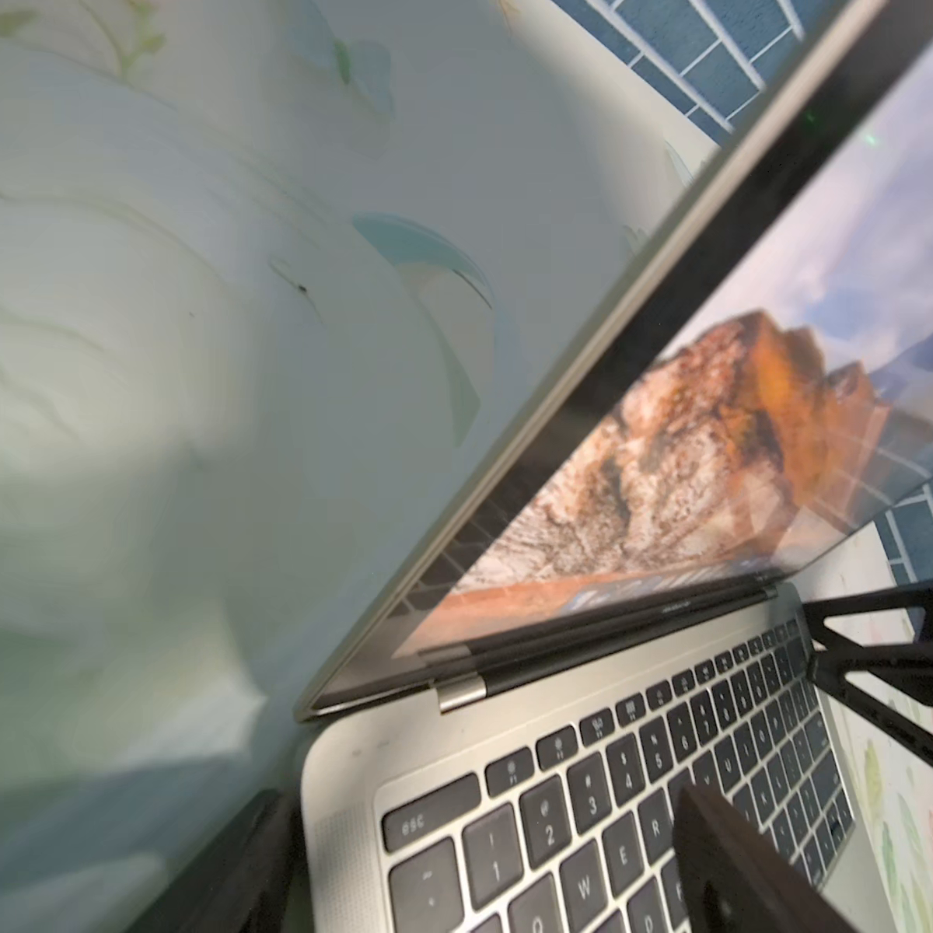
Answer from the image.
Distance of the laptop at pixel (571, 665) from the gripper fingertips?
approx 6.0 centimeters

